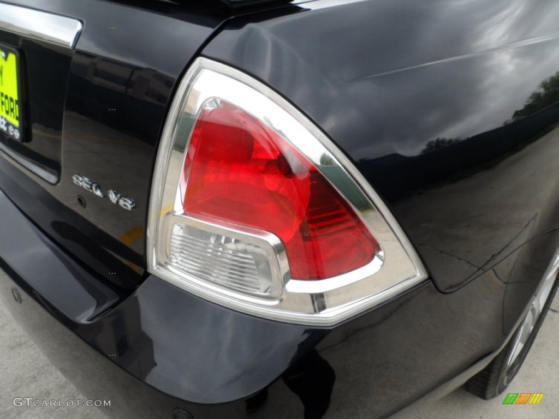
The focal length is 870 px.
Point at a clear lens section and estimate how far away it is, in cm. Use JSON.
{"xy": [220, 259], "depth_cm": 124.8}
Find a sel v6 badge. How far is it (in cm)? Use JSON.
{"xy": [100, 194], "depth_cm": 138.7}
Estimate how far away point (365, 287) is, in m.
1.245
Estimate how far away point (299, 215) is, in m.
1.210
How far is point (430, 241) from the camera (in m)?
1.275
